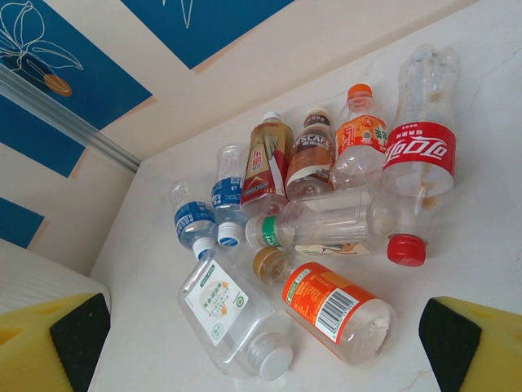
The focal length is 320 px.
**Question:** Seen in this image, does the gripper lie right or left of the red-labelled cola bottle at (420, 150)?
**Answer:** Left.

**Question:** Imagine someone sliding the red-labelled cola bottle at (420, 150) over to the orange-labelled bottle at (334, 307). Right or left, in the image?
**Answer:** Left.

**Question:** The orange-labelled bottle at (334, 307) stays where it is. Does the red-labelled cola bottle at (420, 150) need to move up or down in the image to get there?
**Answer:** Down.

